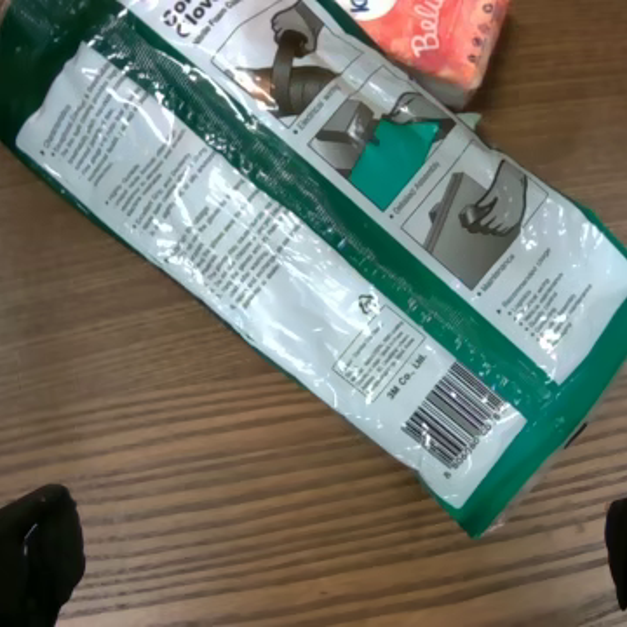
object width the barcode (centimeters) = 2.8
